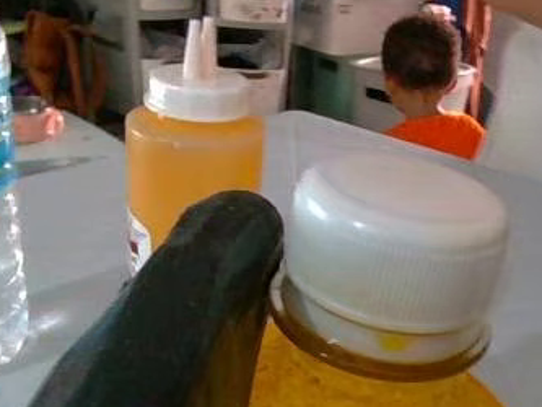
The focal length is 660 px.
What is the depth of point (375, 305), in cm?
8.1
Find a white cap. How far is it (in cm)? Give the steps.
Location: (396, 241)
Edge pixels: (288, 237), (497, 279)
Apparent size = √((497 − 288)² + (279 − 237)²) = 213 px
Actual size ≈ 2.8 cm
Distance from the camera = focal length × actual size ÷ apparent size = 660 × 2.8 ÷ 213 = 8.7 cm
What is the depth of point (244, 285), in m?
0.073
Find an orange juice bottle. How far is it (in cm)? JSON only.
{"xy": [194, 137], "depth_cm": 24.0}
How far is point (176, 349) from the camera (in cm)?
6.1
